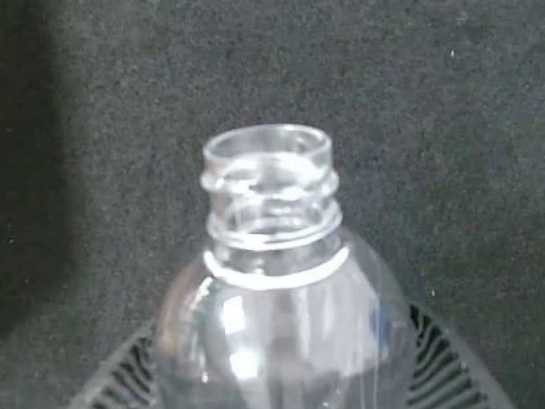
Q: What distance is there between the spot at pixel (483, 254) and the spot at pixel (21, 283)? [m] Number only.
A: 0.137
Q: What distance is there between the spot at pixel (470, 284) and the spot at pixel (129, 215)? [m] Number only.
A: 0.104
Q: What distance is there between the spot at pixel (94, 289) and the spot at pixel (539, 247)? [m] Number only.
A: 0.131
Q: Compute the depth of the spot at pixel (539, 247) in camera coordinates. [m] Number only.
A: 0.166
